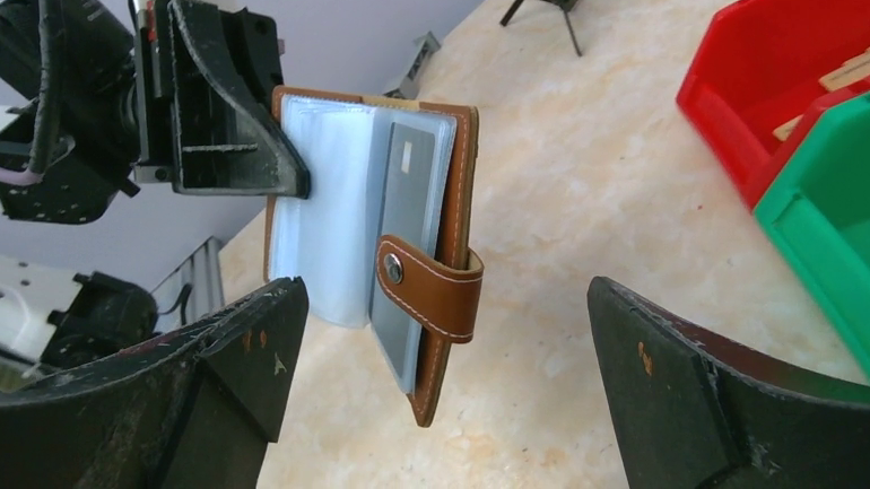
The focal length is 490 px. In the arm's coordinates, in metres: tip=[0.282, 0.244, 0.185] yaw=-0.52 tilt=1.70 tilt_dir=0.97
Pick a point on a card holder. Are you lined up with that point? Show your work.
Card holder: pixel (434, 290)
Where the gripper would land, going straight down: (443, 288)
Offset right in the picture ≈ 0.003 m
Offset up in the picture ≈ -0.009 m
Picture right, in the arm's axes = (cos(yaw), sin(yaw)) = (cos(-0.52), sin(-0.52)) = (0.868, -0.497)
Picture up, in the arm's axes = (-sin(yaw), cos(yaw)) = (0.497, 0.868)
Move = offset right × picture right + offset up × picture up = 0.003 × (0.868, -0.497) + (-0.009) × (0.497, 0.868) = (-0.002, -0.009) m
Goal = tip + move = (0.282, 0.244) + (-0.002, -0.009) = (0.280, 0.235) m
Length of the move = √((-0.002)² + (-0.009)²) = 0.009 m
Lined up (within 0.02 m)? 0.009 < 0.02, so yes
